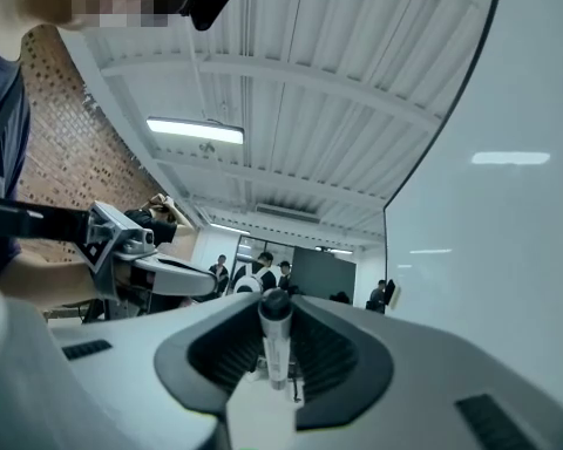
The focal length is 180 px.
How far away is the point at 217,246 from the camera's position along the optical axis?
4.849 m

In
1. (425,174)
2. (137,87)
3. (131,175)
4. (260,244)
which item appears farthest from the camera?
(260,244)

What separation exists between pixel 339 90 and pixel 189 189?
3.980m

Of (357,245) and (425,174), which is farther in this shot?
(357,245)

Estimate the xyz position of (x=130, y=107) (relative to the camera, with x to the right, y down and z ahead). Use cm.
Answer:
(-213.9, -160.1, 170.7)

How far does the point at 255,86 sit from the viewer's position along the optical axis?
4.805ft

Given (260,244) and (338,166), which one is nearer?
(338,166)

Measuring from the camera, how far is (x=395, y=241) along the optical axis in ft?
2.439

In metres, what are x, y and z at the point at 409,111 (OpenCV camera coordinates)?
(1.216, -1.021, 1.253)

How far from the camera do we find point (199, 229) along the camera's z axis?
16.180 ft

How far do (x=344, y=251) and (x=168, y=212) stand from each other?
15.345 ft

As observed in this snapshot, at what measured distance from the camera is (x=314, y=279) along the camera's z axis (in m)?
2.158

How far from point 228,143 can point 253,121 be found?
2.092ft

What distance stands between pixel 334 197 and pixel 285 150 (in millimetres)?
1204

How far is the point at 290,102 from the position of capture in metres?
1.609

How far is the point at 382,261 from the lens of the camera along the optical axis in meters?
4.601

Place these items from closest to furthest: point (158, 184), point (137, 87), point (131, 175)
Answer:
point (137, 87) → point (131, 175) → point (158, 184)

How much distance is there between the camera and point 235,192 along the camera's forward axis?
12.896 feet

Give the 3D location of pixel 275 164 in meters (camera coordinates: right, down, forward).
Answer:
(-0.101, -0.958, 2.714)

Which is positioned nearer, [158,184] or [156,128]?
[156,128]

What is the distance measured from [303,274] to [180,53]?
272.6cm

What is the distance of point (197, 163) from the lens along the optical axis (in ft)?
9.073

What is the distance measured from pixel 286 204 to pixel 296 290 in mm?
2380
